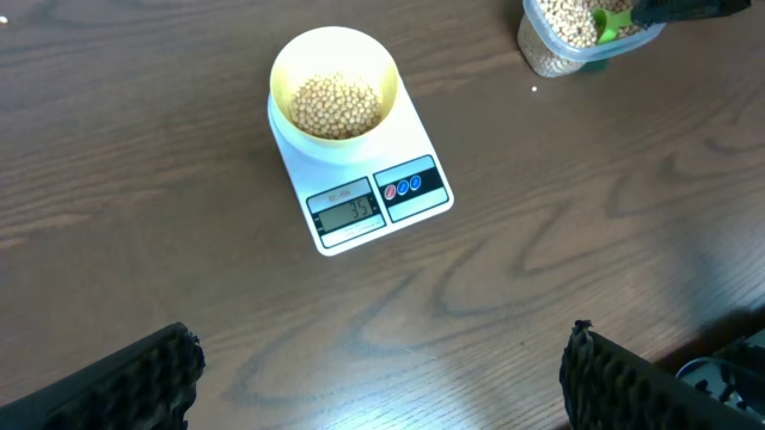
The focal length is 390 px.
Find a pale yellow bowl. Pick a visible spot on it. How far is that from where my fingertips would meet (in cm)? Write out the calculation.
Where the fingertips would meet: at (381, 352), depth ~ 9.5 cm
Pale yellow bowl: at (332, 49), depth ~ 38.0 cm
Forward = object depth - fingertip depth = 38.0 - 9.5 = 28.5 cm
Right of the fingertips ~ -5.1 cm
Down from the fingertips ~ -19.7 cm
Distance = sqrt(forward**2 + right**2 + down**2) = sqrt(28.5**2 + (-5.1)**2 + (-19.7)**2) = 35.0 cm
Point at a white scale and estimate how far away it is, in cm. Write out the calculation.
Position in the image: (373, 192)
Edge pixels: (292, 179), (424, 128)
Size in the image = sqrt((424 - 292)**2 + (179 - 128)**2) = 142 px
Real size ~ 14.9 cm
Depth = focal length * real size / size in the image = 390 * 14.9 / 142 = 40.9 cm
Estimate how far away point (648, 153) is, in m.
0.468
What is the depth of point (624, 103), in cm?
48.3
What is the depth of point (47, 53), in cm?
42.1
